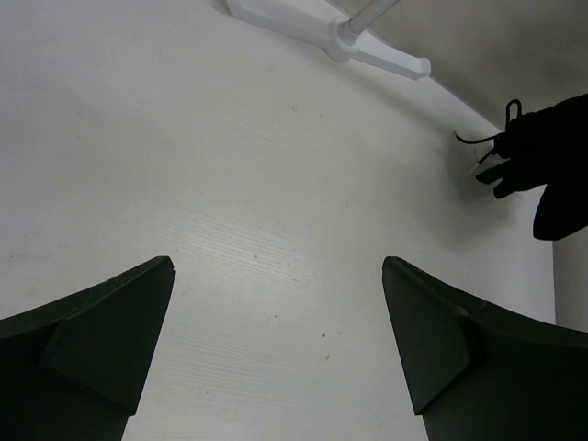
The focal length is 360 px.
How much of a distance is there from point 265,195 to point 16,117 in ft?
0.818

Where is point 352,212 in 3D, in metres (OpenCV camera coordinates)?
(0.084, -0.010, 0.495)

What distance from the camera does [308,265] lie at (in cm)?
44.3

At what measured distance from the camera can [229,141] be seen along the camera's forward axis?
1.388 ft

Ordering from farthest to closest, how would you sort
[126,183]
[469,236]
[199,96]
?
1. [469,236]
2. [199,96]
3. [126,183]

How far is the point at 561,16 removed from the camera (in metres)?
0.520

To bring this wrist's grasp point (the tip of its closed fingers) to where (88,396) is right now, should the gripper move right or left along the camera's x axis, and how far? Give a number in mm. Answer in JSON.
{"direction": "left", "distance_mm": 44}

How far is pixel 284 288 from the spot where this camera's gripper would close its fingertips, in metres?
0.279

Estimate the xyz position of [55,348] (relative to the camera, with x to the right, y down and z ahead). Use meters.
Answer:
(-0.050, 0.027, 0.075)

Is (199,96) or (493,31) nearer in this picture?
(199,96)

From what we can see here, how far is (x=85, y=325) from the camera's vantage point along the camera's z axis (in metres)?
0.086

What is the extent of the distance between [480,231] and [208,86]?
524 millimetres

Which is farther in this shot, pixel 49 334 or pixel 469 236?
pixel 469 236

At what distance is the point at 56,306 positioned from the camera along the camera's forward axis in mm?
91

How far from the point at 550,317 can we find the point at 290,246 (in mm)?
619

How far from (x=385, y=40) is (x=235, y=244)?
0.460 m

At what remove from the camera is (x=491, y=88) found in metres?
0.669

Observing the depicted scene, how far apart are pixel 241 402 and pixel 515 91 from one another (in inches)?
27.82

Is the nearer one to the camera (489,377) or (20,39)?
(489,377)

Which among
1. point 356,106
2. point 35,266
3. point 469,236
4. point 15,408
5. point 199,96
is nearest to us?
point 15,408

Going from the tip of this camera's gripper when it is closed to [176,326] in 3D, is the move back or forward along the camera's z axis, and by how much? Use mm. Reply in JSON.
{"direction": "forward", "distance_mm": 204}

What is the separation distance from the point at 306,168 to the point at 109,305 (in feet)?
1.281

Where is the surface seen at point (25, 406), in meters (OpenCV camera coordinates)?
(-0.050, 0.036, 0.067)

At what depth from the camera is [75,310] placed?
0.088 meters

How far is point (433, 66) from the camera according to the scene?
2.143ft

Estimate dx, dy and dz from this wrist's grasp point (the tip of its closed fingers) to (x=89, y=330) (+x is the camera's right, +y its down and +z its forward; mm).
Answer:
(-44, 11, -62)

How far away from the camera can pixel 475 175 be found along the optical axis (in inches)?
26.23
